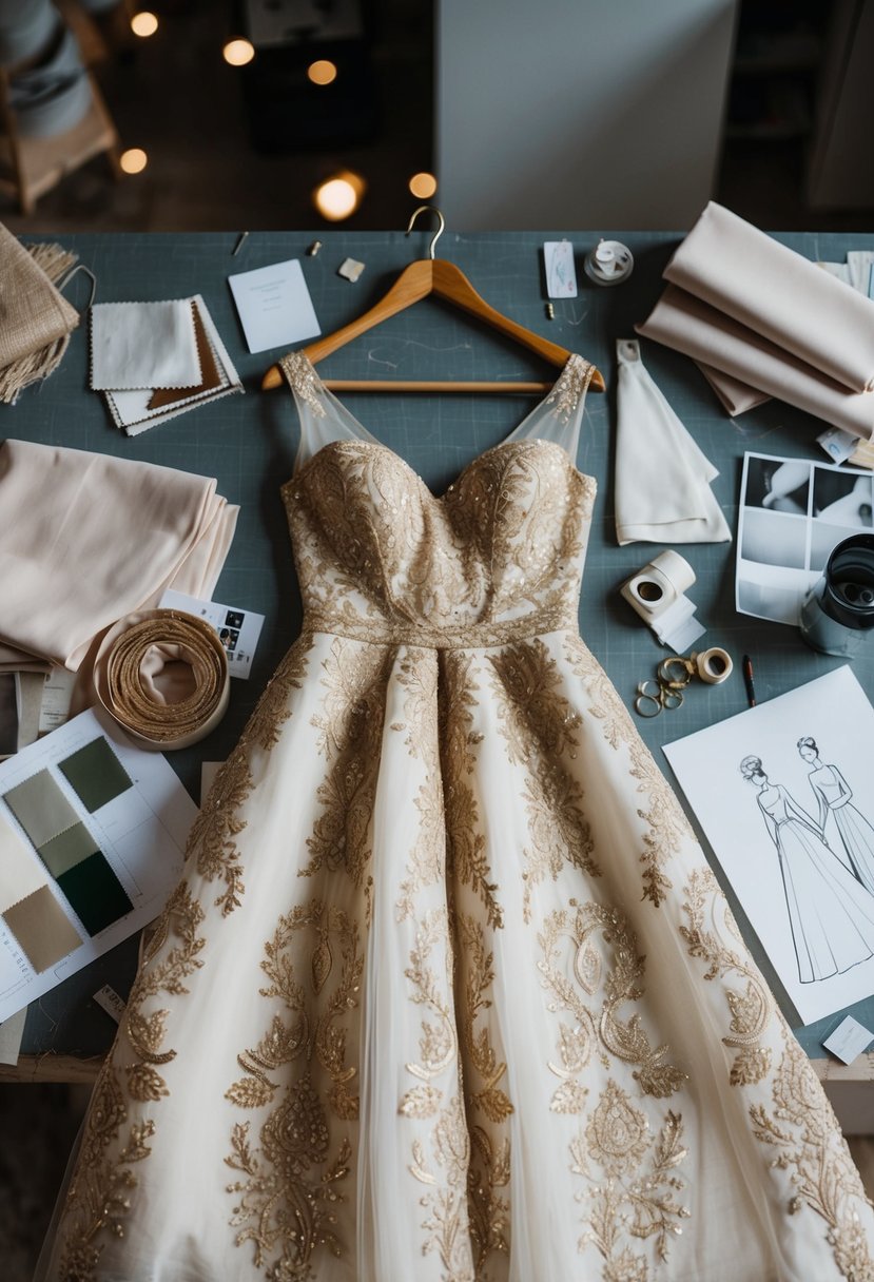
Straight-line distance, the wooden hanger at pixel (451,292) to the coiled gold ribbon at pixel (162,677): 2.1 ft.
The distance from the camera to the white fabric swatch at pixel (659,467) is 5.7 ft.
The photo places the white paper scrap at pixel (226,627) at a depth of 5.5 ft.
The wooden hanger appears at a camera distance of 5.9 ft.
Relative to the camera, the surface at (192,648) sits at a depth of 5.2 ft.
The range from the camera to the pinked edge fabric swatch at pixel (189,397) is 5.8 ft.
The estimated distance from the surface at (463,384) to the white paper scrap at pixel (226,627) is 1.4 ft.
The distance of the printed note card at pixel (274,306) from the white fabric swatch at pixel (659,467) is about 1.8 ft.
